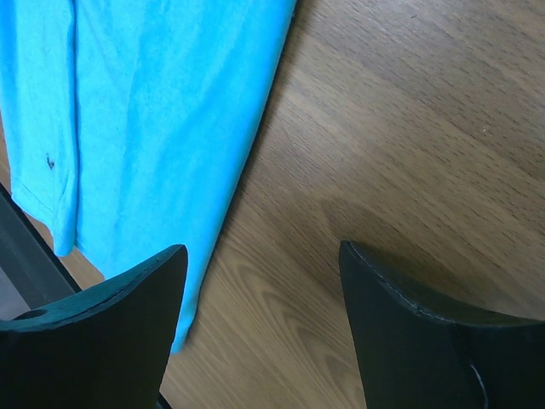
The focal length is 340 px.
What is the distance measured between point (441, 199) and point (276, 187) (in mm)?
72

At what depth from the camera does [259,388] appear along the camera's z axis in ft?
0.713

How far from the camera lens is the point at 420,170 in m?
0.123

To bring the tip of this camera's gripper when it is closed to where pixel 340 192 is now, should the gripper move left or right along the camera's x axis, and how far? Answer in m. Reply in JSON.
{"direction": "right", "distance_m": 0.033}

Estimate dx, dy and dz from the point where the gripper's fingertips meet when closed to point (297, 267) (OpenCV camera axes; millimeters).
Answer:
(17, 11, 20)

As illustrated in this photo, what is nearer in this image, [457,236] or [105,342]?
[105,342]

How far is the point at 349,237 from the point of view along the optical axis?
0.147m

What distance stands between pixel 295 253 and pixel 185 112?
9.1cm

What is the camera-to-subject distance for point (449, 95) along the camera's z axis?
0.363 ft

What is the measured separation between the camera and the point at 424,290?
91mm

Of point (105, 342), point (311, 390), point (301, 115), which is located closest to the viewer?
point (105, 342)

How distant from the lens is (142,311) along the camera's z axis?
10.0cm

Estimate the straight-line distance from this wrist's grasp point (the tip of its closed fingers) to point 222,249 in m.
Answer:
0.052

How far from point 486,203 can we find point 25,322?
134 millimetres

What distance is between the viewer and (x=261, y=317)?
0.638ft

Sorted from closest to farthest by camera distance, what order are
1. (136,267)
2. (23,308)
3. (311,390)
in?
(136,267)
(311,390)
(23,308)

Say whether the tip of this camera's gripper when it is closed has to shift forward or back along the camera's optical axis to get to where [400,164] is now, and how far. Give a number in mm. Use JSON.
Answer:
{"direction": "back", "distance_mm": 23}

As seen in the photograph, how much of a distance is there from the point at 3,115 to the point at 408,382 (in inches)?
13.65

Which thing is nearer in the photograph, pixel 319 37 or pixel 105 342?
pixel 105 342

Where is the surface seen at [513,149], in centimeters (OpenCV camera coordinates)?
(7.6, -1.8, 10.6)

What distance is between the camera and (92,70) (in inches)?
8.22

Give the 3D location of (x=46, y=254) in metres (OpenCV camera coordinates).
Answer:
(-0.240, 0.050, 0.352)

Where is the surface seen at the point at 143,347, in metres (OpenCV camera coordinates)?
(-0.039, 0.042, 0.100)

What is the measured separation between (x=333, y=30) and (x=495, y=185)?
0.260 feet

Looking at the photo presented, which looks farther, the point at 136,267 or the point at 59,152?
the point at 59,152

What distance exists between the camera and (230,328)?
214 mm
